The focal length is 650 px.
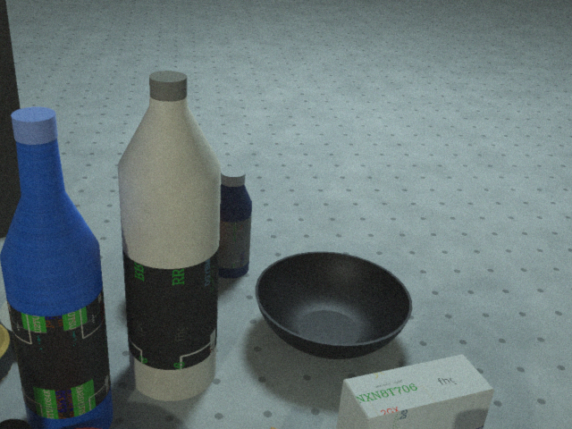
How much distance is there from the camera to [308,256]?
78.8 cm

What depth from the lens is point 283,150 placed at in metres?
1.18

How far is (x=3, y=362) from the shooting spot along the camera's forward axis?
632 millimetres

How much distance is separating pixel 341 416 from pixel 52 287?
9.18 inches

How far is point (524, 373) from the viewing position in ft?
2.33

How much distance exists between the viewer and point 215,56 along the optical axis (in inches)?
66.01

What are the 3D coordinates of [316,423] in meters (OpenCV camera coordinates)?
(0.029, 0.199, 0.625)

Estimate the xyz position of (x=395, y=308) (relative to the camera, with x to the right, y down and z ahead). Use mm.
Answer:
(123, 106, 740)

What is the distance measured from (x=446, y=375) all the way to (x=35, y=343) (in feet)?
1.03

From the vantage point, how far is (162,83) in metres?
0.51

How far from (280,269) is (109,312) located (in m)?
0.20

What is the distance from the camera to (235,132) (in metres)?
1.24

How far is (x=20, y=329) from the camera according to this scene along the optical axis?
513 mm

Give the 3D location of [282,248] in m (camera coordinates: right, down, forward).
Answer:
(-0.004, 0.047, 0.892)

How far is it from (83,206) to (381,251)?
1.429ft

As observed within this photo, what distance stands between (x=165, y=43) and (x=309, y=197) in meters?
0.92

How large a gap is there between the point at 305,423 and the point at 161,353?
0.15 meters

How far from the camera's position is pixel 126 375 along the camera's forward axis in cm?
66.0
